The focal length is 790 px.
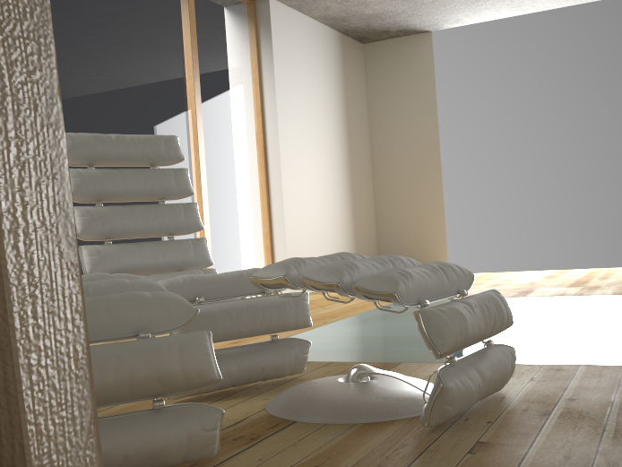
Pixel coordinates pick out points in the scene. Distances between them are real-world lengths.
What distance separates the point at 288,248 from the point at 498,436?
4649 mm

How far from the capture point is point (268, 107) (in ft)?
21.3

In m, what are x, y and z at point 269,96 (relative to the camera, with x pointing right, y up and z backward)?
(-0.34, 1.12, -6.48)

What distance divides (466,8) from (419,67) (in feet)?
3.11

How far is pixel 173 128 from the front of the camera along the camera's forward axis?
5357mm

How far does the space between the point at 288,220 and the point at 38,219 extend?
6.26 meters

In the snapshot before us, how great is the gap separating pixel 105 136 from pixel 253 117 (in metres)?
3.31

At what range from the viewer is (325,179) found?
23.8 feet

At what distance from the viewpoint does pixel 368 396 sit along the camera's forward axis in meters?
2.18

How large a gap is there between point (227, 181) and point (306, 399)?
3.88 metres

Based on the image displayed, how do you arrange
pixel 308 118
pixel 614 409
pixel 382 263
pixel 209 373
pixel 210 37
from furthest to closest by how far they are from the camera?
pixel 308 118 → pixel 210 37 → pixel 382 263 → pixel 614 409 → pixel 209 373

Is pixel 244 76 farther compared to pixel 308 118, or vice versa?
pixel 308 118

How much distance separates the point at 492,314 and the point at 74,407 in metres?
2.03

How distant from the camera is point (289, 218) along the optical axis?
6543mm

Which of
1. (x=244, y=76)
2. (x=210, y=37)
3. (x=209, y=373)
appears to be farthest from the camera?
(x=244, y=76)

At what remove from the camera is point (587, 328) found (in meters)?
3.57

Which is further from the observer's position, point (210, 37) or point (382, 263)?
point (210, 37)

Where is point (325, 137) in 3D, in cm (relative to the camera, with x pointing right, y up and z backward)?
(13, 88, -732)

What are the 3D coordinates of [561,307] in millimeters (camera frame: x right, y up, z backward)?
(1393, -409, -4486)

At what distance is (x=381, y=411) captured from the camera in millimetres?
2116

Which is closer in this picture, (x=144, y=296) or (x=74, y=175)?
(x=144, y=296)

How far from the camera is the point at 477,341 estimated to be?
2194mm

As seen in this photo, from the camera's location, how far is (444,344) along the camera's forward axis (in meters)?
1.93
